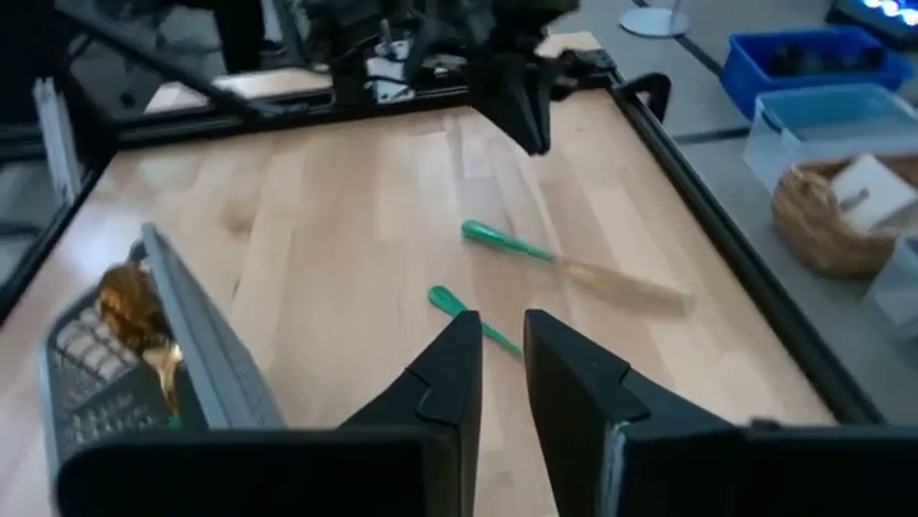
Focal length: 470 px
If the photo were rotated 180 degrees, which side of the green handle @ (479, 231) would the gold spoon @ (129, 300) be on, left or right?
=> Right.
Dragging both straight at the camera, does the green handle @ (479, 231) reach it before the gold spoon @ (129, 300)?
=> No.
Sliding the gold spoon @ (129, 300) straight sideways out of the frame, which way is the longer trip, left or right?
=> Right.
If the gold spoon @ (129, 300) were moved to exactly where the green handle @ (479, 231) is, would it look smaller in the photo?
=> Yes.
